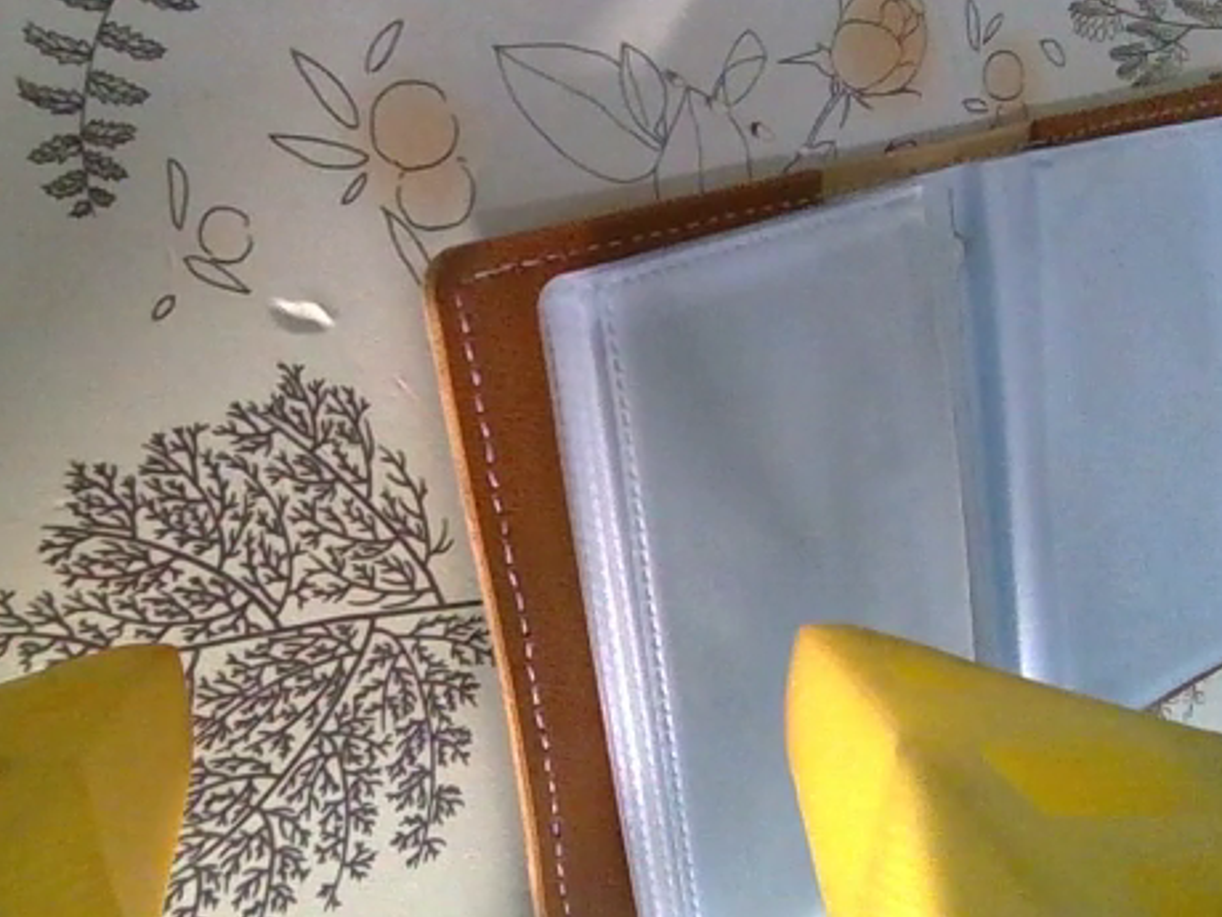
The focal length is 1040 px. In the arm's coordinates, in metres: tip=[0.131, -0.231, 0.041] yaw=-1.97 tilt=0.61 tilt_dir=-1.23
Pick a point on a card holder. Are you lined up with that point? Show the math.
Card holder: at (885, 548)
Where the gripper would land if it went straight down: (373, 593)
Error right in the image: about 0.067 m
Error up in the image: about -0.001 m
Image right, in the arm's axes = (cos(yaw), sin(yaw)) = (cos(-1.97), sin(-1.97)) = (-0.389, -0.921)
Image up, in the arm's axes = (-sin(yaw), cos(yaw)) = (0.921, -0.389)
Move = error right * image right + error up * image up = 0.067 * (-0.389, -0.921) + (-0.001) * (0.921, -0.389) = (-0.027, -0.061) m
New position = tip + move = (0.131, -0.231) + (-0.027, -0.061) = (0.104, -0.292) m
Length of the move = sqrt((-0.027)^2 + (-0.061)^2) = 0.067 m
Lined up (within 0.02 m)? 0.067 >= 0.02, so no
